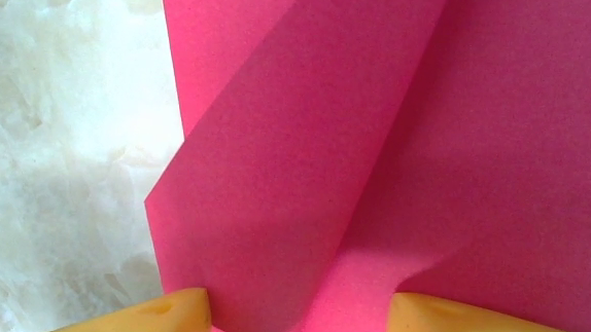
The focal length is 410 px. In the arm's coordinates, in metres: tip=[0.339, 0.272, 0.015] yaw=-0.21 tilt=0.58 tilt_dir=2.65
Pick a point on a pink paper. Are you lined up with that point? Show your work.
Pink paper: pixel (406, 110)
Where the gripper would land: (315, 296)
Offset right in the image ≈ 0.019 m
Offset up in the image ≈ 0.047 m
Image right, in the arm's axes = (cos(yaw), sin(yaw)) = (cos(-0.21), sin(-0.21)) = (0.978, -0.208)
Image up, in the arm's axes = (-sin(yaw), cos(yaw)) = (0.208, 0.978)
Move = offset right × image right + offset up × image up = 0.019 × (0.978, -0.208) + 0.047 × (0.208, 0.978) = (0.028, 0.042) m
New position = tip + move = (0.339, 0.272) + (0.028, 0.042) = (0.367, 0.314) m
Distance to move = √(0.028² + 0.042²) = 0.050 m
Lined up (within 0.02 m)? 0.050 ≥ 0.02, so no
